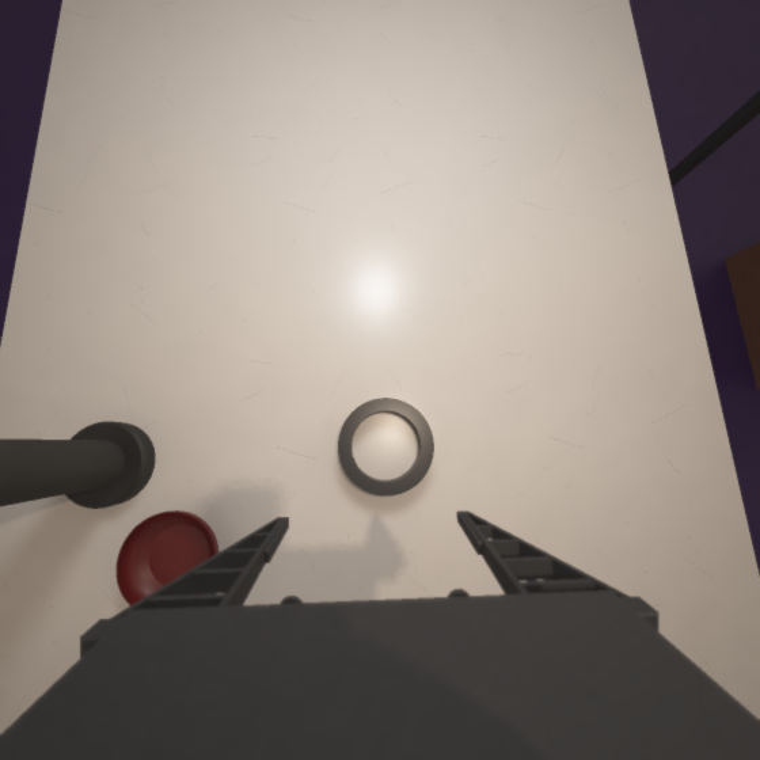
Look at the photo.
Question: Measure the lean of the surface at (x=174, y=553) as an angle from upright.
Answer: 90 deg.

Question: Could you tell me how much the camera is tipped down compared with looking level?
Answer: 79 deg.

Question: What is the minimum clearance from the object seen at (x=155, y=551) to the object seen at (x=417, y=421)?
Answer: 144 millimetres.

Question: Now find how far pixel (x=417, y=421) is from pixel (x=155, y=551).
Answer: 308 millimetres.

